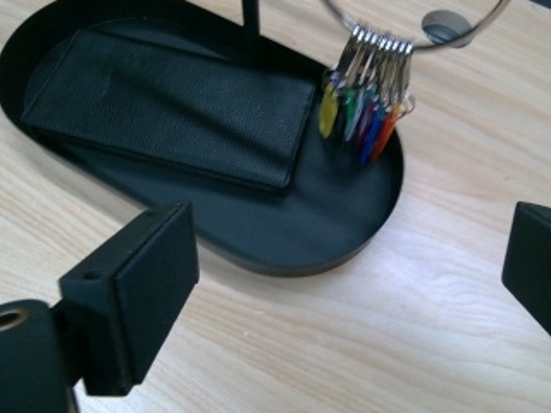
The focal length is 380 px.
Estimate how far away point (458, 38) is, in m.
0.336
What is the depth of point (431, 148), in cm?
29.2
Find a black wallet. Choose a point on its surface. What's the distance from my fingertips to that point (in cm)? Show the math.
Where the fingertips would meet: pixel (349, 228), depth: about 11.2 cm
Black wallet: pixel (181, 109), depth: about 26.2 cm
Forward = object depth - fingertip depth = 26.2 - 11.2 = 15.0 cm
Right of the fingertips: about -10.6 cm
Down from the fingertips: about -7.5 cm
Straight-line distance = sqrt(forward^2 + right^2 + down^2) = sqrt(15.0^2 + (-10.6)^2 + (-7.5)^2) = 19.8 cm
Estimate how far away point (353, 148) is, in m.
0.276
